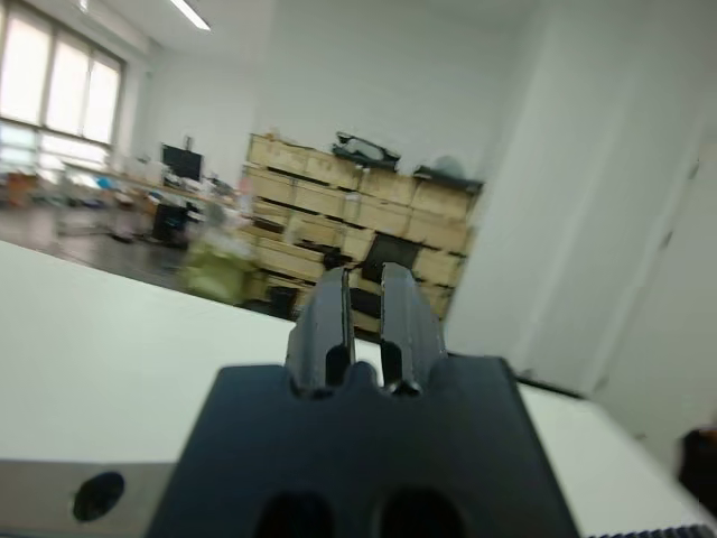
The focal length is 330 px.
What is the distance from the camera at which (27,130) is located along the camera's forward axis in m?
3.420

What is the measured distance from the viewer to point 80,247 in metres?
2.771

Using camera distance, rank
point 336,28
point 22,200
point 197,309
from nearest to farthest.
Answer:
point 197,309 → point 336,28 → point 22,200

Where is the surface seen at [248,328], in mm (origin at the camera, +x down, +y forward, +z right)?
(73, 586, -215)

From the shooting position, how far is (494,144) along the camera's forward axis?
2.663 metres

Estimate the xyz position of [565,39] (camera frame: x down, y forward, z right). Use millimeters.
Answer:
(-1706, 2250, 1341)

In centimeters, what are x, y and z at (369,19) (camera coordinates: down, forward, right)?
(-224.8, 277.0, -1.0)

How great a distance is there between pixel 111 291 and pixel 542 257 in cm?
259.6

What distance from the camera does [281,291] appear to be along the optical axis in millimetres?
2497

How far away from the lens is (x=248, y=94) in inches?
155.43

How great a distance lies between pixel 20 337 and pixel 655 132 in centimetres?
323.4

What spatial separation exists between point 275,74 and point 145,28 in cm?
246.8

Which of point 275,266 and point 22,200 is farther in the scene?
point 22,200

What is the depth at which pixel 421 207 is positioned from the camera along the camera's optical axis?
8.977 ft

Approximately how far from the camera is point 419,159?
2901 millimetres

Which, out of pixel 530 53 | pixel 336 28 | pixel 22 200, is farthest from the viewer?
pixel 22 200

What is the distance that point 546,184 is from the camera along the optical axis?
2407 millimetres

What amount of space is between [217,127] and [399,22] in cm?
244.4

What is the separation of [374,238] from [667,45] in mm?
2382

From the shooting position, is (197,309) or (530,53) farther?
(530,53)

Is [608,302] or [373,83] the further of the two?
[373,83]

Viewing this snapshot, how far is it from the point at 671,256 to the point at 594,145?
3.112 feet

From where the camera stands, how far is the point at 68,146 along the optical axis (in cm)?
384.7
